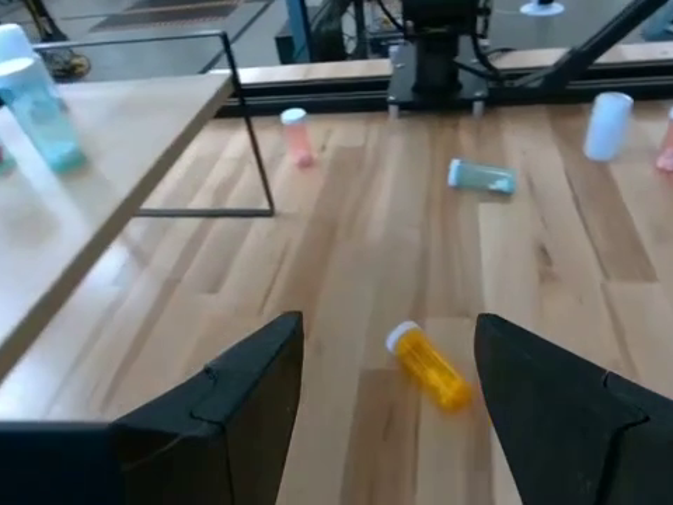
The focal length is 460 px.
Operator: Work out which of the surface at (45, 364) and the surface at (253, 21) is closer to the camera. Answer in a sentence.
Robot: Measured from the camera, the closer of the surface at (45, 364) and the surface at (253, 21) is the surface at (45, 364).
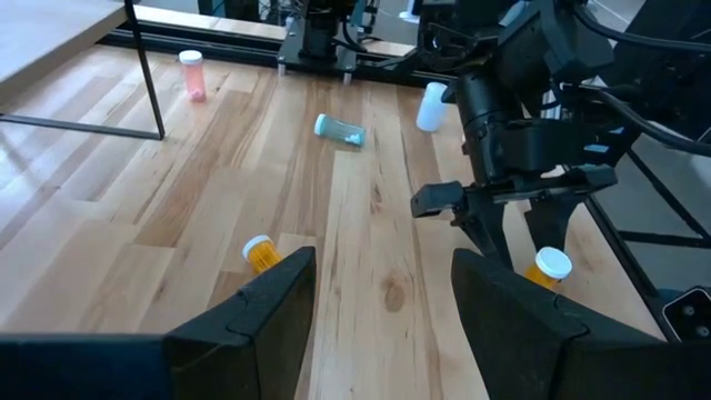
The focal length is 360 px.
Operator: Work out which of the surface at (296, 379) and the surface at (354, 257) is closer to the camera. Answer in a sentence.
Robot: Measured from the camera, the closer of the surface at (296, 379) and the surface at (354, 257) is the surface at (296, 379).
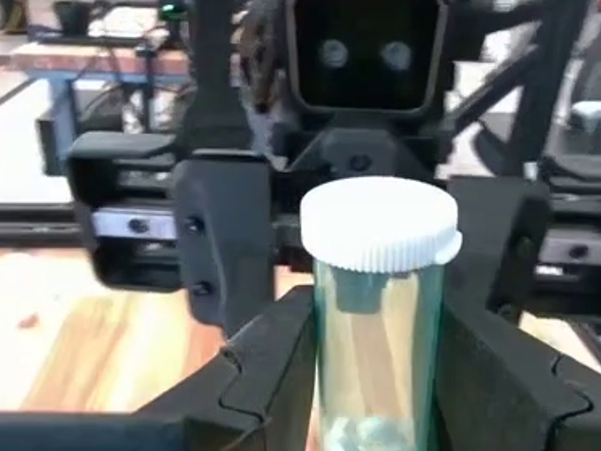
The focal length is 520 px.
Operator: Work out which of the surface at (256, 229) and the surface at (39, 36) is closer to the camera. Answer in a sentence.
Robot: Measured from the camera, the closer of the surface at (256, 229) and the surface at (39, 36) is the surface at (256, 229).
